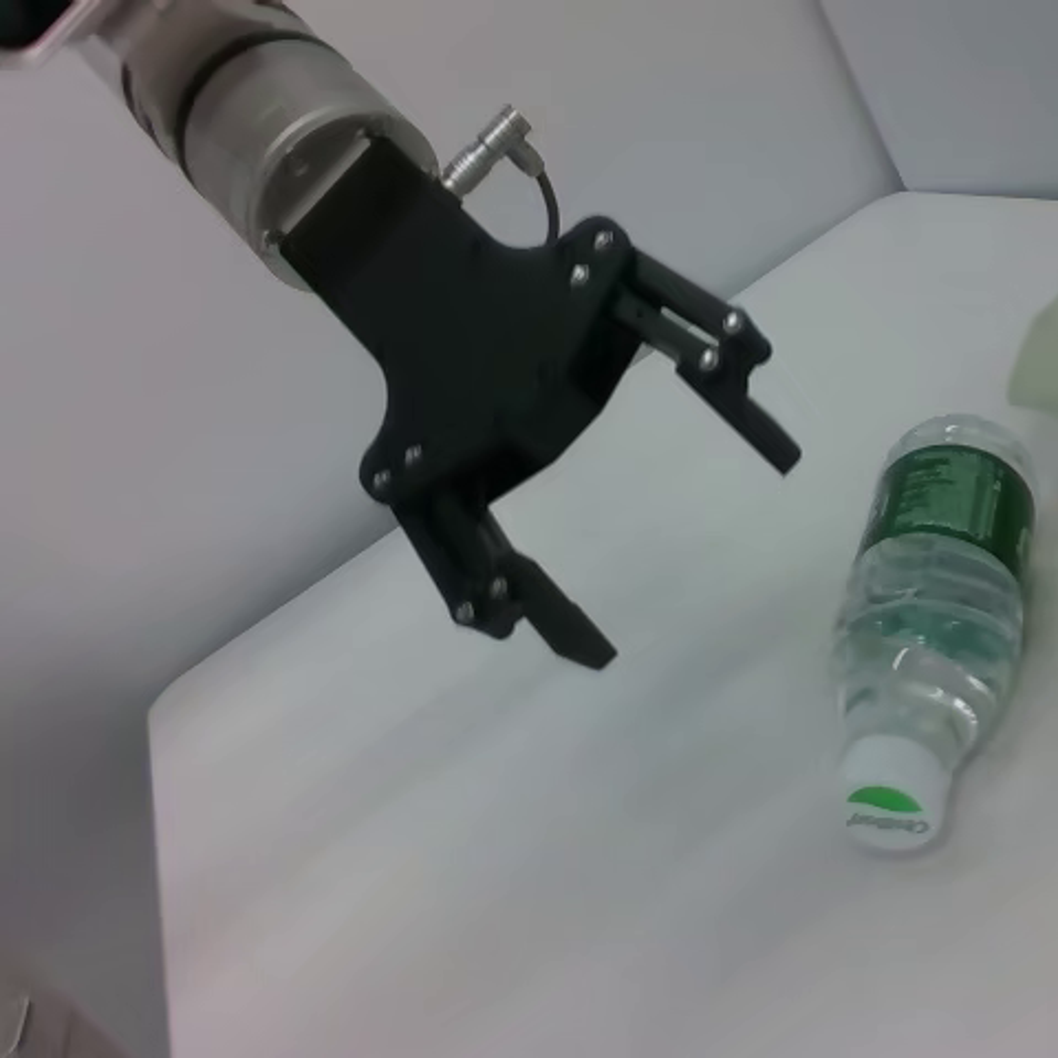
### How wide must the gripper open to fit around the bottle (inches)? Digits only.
2

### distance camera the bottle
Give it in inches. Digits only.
16

